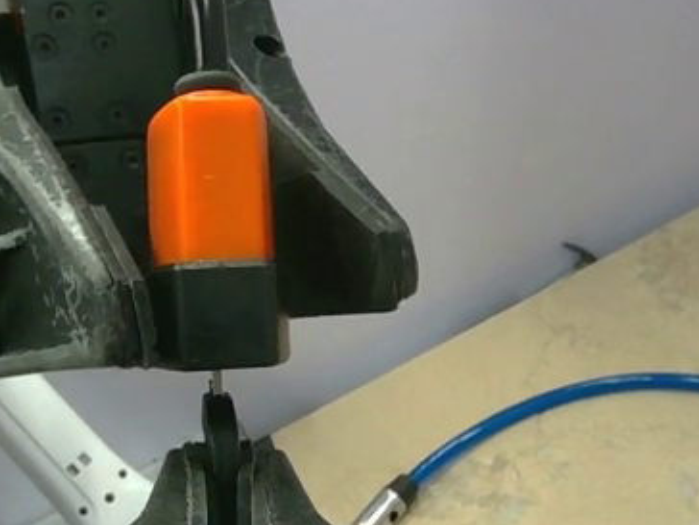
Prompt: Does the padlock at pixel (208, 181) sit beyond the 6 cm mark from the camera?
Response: Yep

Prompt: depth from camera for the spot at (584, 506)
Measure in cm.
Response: 62.1 cm

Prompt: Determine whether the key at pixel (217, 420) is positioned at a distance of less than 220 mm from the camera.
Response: Yep

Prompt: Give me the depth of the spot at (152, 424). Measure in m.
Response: 0.844 m

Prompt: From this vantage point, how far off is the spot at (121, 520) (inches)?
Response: 20.0 in

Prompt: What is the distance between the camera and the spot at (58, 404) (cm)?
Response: 52.2 cm

